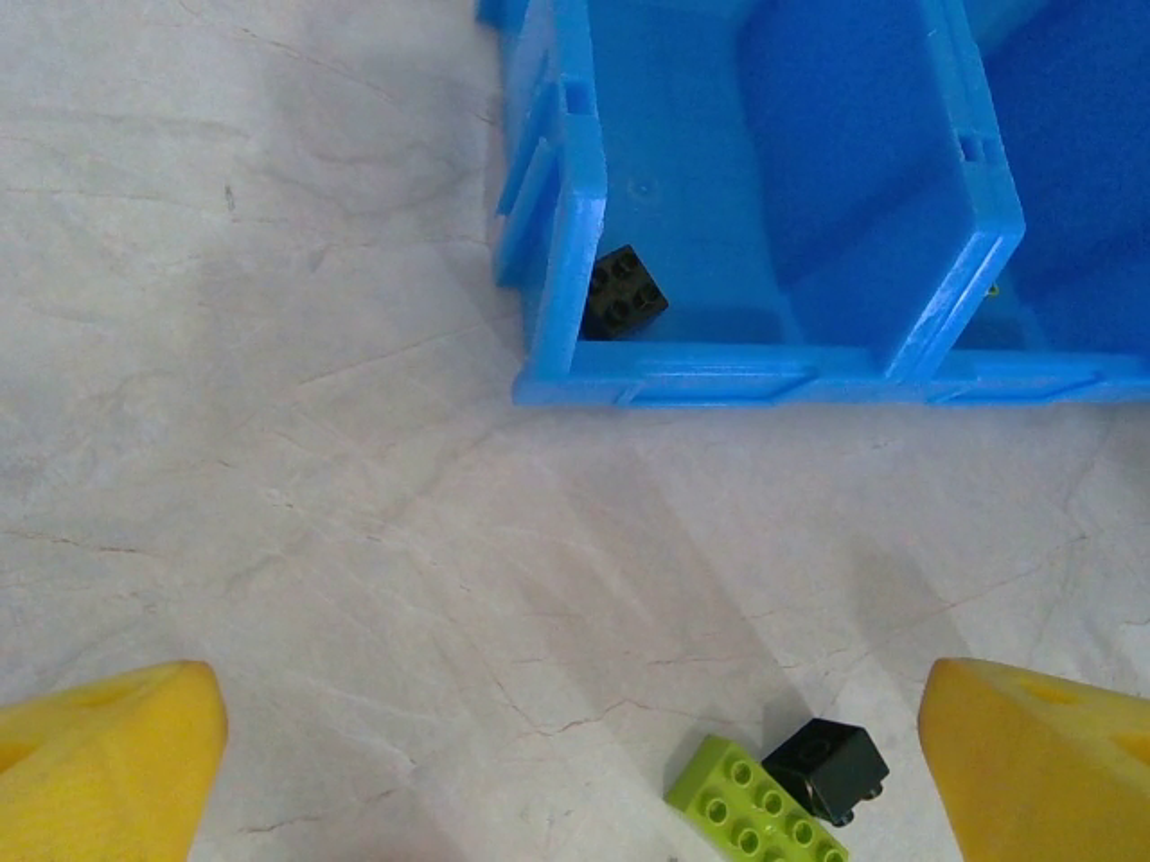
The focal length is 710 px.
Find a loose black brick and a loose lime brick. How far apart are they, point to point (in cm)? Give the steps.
Loose black brick: pixel (827, 771), depth ≈ 25.4 cm
Loose lime brick: pixel (755, 814), depth ≈ 25.4 cm
Difference across the image ≈ 3.0 cm
Depth difference = 25.4 − 25.4 = 0.0 cm
Straight-line distance = √(difference across the image² + depth difference²) = √(3.0² + 0.0²) = 3.0 cm
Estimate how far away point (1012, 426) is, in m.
0.365
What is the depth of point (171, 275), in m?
0.264
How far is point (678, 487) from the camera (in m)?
0.301
